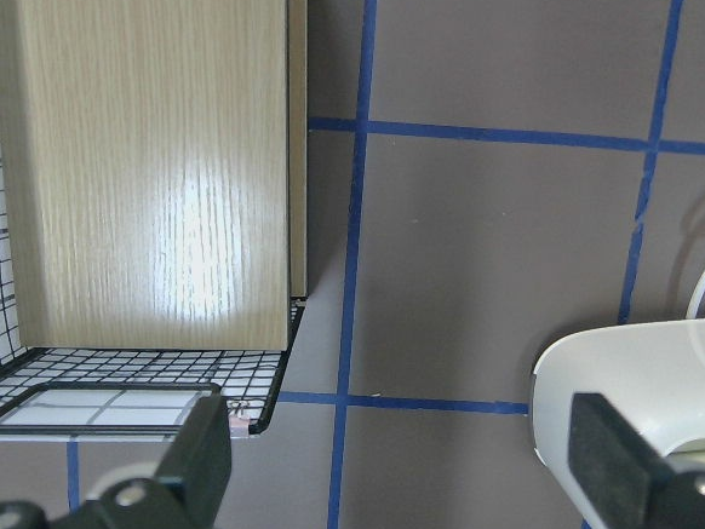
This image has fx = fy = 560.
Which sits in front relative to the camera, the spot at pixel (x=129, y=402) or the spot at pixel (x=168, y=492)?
the spot at pixel (x=168, y=492)
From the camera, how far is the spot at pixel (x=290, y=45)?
41.7 cm
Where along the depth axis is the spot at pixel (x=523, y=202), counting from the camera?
47.6 cm
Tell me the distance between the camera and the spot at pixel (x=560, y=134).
47.0 cm
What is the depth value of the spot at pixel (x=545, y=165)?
47.3 cm
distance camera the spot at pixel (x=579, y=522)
51.1 cm
